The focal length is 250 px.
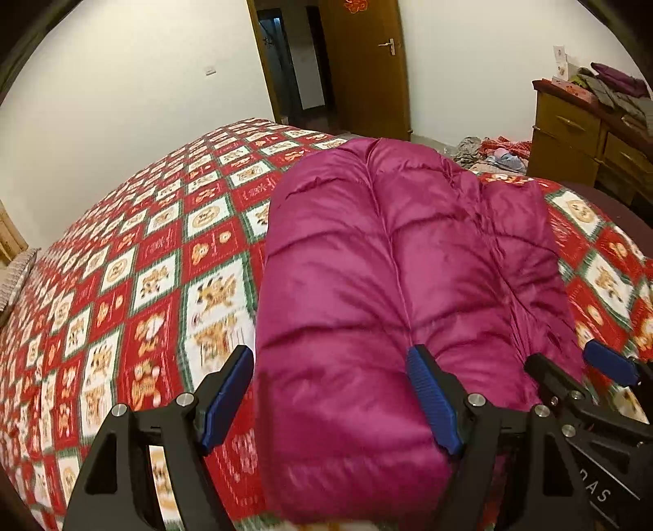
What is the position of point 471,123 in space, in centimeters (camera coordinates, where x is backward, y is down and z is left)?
(-140.7, -120.1, -107.5)

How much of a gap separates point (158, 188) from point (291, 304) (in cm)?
67.5

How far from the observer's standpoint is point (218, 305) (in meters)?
0.22

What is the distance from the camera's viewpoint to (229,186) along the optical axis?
0.41 meters

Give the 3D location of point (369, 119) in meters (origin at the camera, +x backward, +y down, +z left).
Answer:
(-2.276, -1.741, -0.428)

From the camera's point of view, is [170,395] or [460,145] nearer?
[170,395]

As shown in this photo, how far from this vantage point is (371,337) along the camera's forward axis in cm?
12.2

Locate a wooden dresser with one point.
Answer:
(580, 139)

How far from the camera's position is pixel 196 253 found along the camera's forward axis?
29.0 centimetres

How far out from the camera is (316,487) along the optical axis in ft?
0.25

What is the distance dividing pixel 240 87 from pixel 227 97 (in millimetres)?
139

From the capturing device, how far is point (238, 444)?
0.459 feet

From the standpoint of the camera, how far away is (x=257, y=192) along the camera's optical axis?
0.36m

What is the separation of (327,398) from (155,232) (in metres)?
0.43

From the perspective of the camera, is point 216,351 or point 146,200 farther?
point 146,200

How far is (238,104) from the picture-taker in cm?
156.3

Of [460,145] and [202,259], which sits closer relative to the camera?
[202,259]

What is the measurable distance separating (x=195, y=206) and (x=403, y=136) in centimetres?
228.1

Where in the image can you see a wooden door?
(359, 61)

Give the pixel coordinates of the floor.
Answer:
[442, 149]
